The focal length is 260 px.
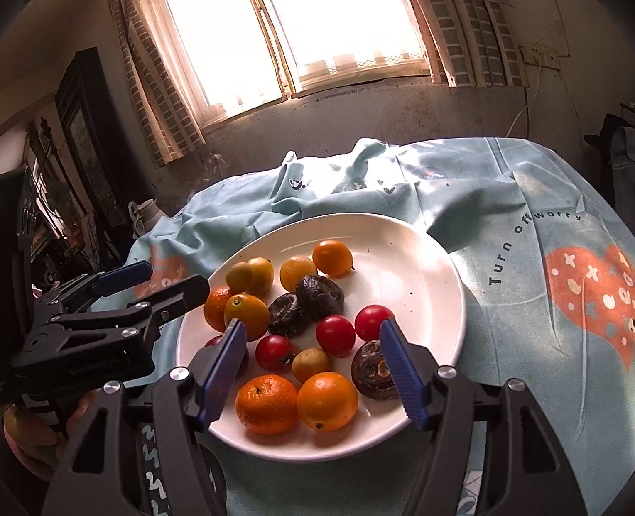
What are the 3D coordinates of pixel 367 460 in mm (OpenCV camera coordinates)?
(32, 128, 122)

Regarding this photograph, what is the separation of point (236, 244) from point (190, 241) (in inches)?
3.71

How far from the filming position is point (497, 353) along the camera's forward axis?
137 millimetres

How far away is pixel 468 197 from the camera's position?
0.795 feet

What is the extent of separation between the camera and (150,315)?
0.102 meters

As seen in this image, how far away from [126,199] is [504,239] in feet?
5.626

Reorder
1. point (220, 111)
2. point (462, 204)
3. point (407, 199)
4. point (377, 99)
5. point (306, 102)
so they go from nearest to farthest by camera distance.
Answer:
point (462, 204) → point (407, 199) → point (377, 99) → point (306, 102) → point (220, 111)

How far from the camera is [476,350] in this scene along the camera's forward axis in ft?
0.483

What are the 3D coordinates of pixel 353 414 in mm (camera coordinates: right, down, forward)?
(22, 95, 133)

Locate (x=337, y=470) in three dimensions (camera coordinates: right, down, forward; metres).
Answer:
(0.013, 0.136, 0.122)

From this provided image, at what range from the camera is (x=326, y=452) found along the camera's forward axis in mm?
111

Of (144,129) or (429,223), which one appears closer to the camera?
(429,223)

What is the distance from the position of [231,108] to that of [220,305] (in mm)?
1013

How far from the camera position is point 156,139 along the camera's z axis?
85.0cm

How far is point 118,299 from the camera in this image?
325 mm

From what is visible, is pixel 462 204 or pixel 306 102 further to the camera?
pixel 306 102

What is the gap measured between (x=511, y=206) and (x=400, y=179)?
186mm

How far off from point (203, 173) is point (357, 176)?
105.8 cm

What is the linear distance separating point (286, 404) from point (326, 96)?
0.980m

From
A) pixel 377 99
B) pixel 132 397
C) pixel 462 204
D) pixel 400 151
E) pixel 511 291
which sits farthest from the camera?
pixel 377 99

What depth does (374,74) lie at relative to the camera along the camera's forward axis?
711mm

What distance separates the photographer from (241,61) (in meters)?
0.791

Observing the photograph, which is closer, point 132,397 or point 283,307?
point 132,397
